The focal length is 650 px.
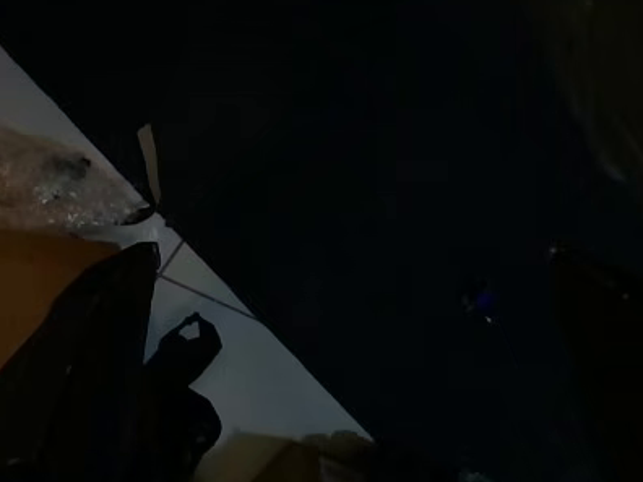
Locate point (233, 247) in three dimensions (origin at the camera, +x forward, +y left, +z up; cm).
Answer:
(79.1, 10.9, -0.7)

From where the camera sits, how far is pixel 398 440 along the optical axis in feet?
3.372

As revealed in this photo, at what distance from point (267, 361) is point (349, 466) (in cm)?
22.4

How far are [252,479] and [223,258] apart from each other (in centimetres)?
39.5

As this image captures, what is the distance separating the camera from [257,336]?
85.5 cm

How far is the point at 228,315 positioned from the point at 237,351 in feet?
0.203

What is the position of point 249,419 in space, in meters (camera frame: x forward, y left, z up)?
(0.936, 0.104, -0.253)

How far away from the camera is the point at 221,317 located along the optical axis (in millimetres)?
824

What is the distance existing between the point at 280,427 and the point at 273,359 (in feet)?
0.445

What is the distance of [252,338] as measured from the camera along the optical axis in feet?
2.805

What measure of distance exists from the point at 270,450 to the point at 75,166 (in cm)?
52.3

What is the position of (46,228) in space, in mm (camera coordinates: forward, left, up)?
(687, 299, 14)

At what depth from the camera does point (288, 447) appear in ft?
3.198

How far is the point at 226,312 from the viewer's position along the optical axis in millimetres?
821

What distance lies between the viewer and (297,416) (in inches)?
37.48

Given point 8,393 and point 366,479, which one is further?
point 366,479

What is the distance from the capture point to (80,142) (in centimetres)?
68.4

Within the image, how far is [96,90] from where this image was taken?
0.667m

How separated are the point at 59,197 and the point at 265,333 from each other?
320 millimetres
